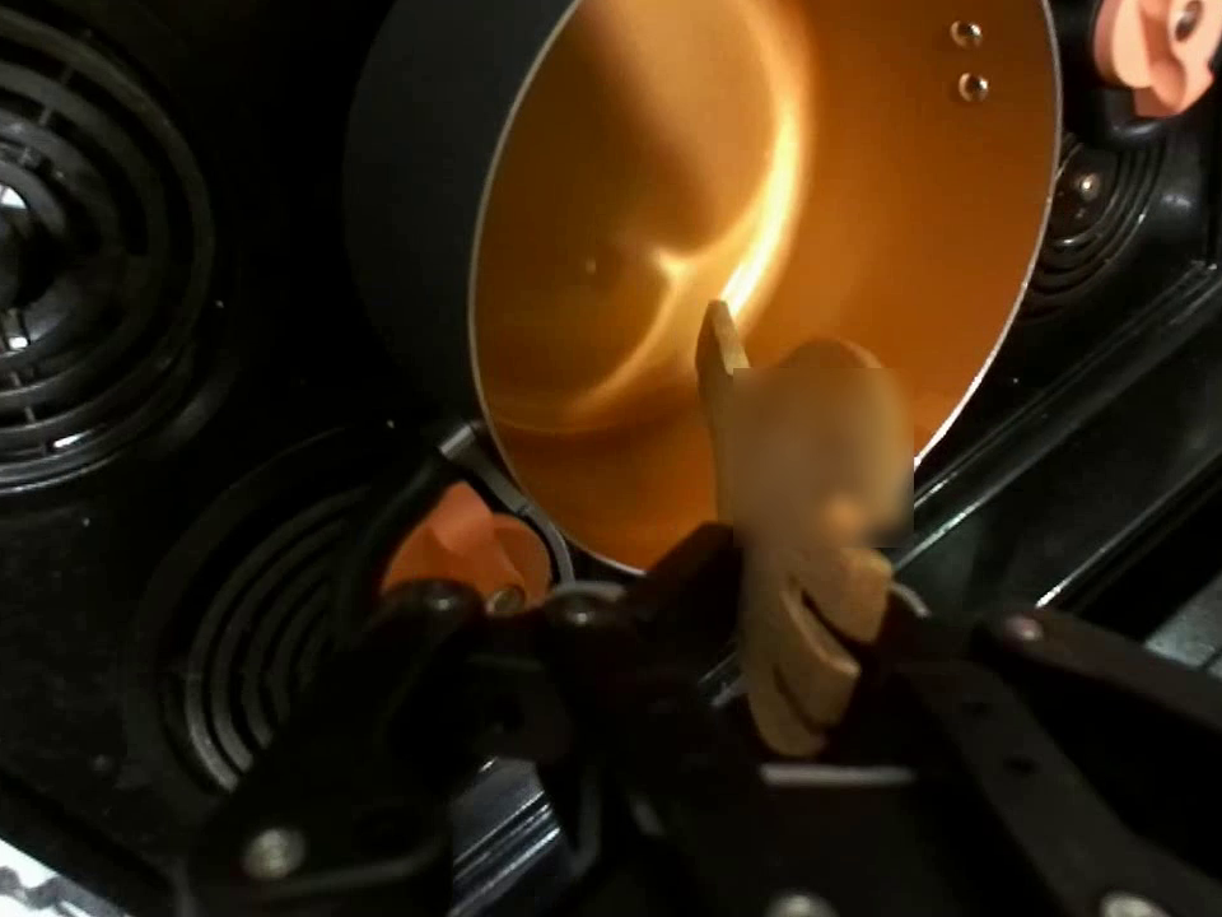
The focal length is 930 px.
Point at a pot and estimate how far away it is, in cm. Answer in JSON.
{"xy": [632, 161], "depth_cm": 39.5}
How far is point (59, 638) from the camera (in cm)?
35.2
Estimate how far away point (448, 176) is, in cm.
23.9
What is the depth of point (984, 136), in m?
0.343
